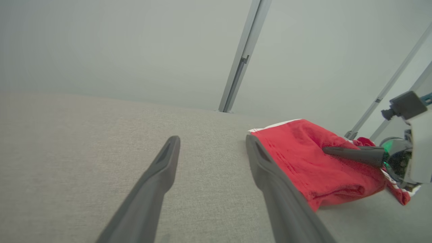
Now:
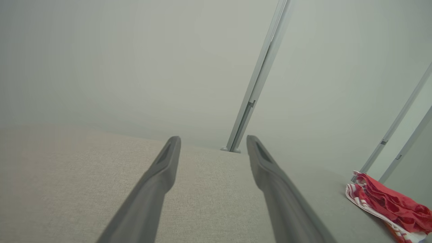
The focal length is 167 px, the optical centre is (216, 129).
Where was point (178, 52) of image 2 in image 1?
out of view
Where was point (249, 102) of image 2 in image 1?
[242, 58]
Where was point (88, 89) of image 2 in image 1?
[53, 44]
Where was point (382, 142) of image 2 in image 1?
[377, 100]
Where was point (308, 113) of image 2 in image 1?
[306, 68]
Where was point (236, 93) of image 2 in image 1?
[228, 45]
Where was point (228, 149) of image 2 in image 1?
[222, 109]
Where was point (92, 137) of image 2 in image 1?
[59, 96]
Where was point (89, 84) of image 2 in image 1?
[53, 37]
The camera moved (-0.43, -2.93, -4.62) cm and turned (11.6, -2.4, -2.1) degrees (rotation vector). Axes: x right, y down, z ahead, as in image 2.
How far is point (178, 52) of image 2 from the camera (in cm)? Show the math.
In image 1: out of view, so can't triangulate
Depth by eye: about 60.1 cm
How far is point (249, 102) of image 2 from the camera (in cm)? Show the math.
In image 1: (242, 58)
Lens distortion: small
With the camera's turn undone = (242, 58) rotated by (-11.6, 2.4, 2.1) degrees = (249, 96)
Shift in y = 96 - 102 = -6 px, too small to triangulate
Depth by eye: about 76.4 cm
